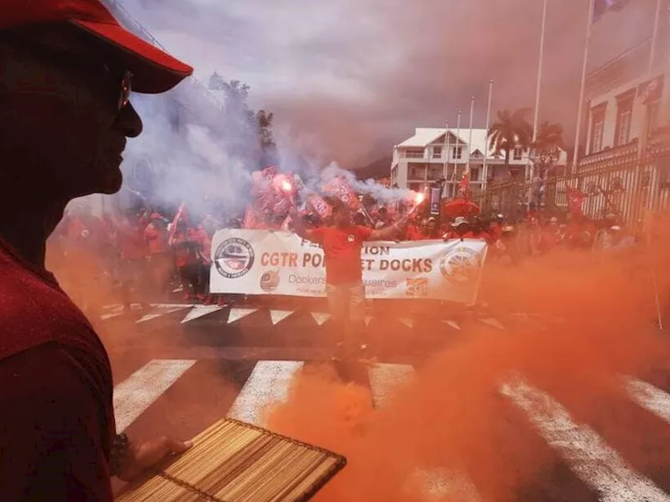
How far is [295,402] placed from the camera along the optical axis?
16.2 ft

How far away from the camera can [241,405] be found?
16.3 feet

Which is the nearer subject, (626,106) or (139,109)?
(139,109)

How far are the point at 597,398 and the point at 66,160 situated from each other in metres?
5.82

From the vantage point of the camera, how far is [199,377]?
584cm

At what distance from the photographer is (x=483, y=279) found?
1060 cm

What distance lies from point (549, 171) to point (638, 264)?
28.7 metres

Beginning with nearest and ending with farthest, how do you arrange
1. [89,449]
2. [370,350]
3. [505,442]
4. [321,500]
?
[89,449] < [321,500] < [505,442] < [370,350]

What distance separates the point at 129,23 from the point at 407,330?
6.03 metres

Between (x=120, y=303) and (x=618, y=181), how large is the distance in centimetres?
1228

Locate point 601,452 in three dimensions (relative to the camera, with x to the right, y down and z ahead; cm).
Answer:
(219, 167, 415)

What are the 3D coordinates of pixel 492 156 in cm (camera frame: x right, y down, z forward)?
(1938, -1162, 6234)

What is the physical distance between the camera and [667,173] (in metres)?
11.4

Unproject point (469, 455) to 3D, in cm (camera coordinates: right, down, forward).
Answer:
(106, 161, 398)

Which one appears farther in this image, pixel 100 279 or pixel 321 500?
pixel 100 279

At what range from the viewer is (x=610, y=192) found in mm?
13814

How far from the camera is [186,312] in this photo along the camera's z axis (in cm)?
953

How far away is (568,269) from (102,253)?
9.61 metres

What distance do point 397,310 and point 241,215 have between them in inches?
273

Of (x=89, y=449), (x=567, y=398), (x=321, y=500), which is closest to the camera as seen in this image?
(x=89, y=449)

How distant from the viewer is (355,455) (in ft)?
12.6

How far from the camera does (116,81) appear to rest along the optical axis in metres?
1.00

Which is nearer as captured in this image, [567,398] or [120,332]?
[567,398]
